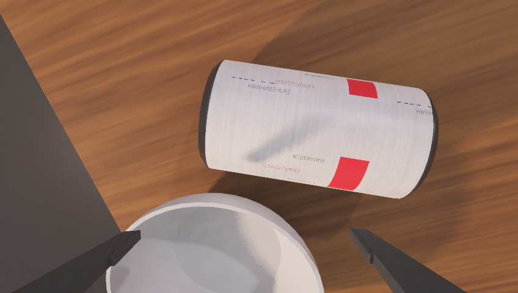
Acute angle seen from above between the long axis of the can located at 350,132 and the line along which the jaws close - 9°
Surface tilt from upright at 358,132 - 72°
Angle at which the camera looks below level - 71°
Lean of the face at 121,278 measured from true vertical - 13°
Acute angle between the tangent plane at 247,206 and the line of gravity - 7°
